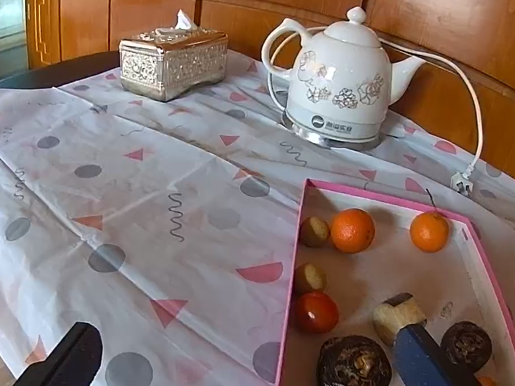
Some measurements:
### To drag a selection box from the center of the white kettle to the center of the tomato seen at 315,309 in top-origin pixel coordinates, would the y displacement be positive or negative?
positive

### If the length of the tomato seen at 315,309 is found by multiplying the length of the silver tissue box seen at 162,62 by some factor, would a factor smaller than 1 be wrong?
no

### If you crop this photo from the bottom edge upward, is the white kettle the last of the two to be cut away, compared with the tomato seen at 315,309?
yes

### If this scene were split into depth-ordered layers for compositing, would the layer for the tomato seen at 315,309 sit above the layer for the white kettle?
yes

